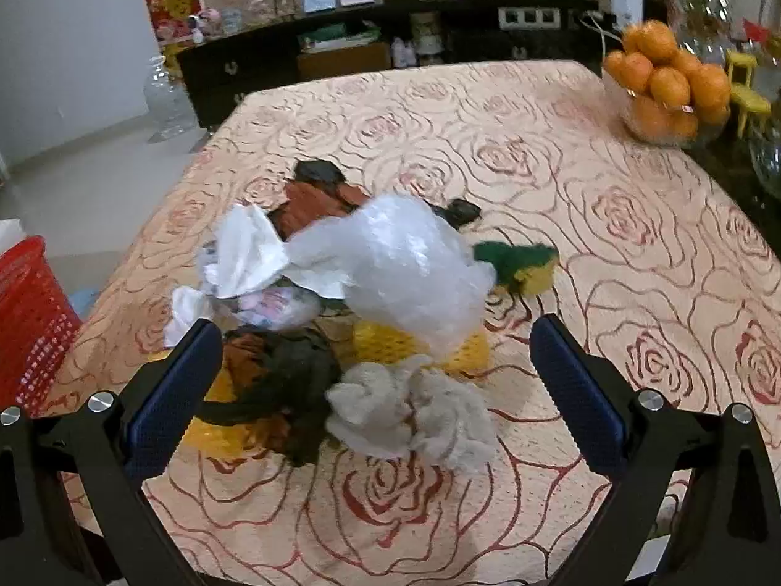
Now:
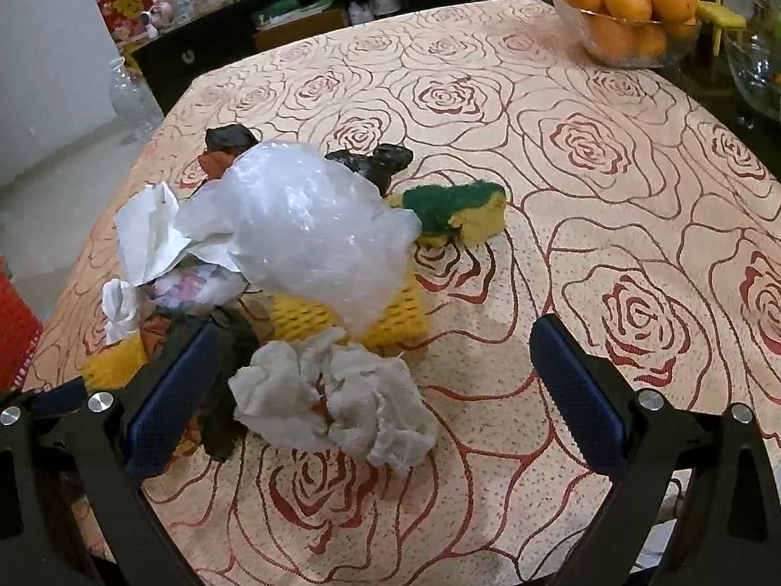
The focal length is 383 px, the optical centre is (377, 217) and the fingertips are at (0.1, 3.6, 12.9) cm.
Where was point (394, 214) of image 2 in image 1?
[481, 267]
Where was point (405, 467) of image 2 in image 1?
[471, 472]
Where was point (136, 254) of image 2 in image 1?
[227, 270]
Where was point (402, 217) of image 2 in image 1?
[486, 269]
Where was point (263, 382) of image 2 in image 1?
[366, 397]
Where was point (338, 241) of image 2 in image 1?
[442, 285]
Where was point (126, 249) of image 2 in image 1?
[218, 264]
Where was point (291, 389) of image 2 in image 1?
[391, 404]
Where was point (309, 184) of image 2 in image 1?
[427, 236]
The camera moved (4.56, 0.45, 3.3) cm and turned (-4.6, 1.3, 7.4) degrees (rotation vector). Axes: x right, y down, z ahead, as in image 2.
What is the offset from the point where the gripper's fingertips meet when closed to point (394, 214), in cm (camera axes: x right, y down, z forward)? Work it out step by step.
In image 1: (481, 267)
Lens distortion: small
With the camera's turn undone = (481, 267) rotated by (4.6, -1.3, -7.4) degrees = (475, 223)
Shift in x = 475 - 394 = 81 px
Pixels from centre = 475 - 377 = 98 px
Depth = (focal length * move right - pixels from centre * move ahead) / shift = (383 * 4.56 - 98 * 3.3) / 81 = (1746.48 - 323.4) / 81 = 1423.08 / 81 = 17.6 cm
Right of the camera = (x - centre x) * depth / focal length = (394 - 377) * 17.6 / 383 = 0.8 cm
Down from the camera = (y - centre y) * depth / focal length = (214 - 217) * 17.6 / 383 = -0.1 cm
From the fingertips = (right, down, depth) - fingertips = (0.8, -0.1, 17.6) - (0.1, 3.6, 12.9) = (0.7, -3.7, 4.7) cm
Between the fingers? no
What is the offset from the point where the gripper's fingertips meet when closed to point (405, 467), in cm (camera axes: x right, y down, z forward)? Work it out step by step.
In image 1: (471, 472)
Lens distortion: too large to triangulate
Depth by eye: about 13.0 cm
Right of the camera: about 1.1 cm
Down from the camera: about 10.1 cm
From the fingertips = (right, down, depth) - fingertips = (1.1, 10.1, 13.0) - (0.1, 3.6, 12.9) = (1.0, 6.5, 0.1) cm
Between the fingers? no
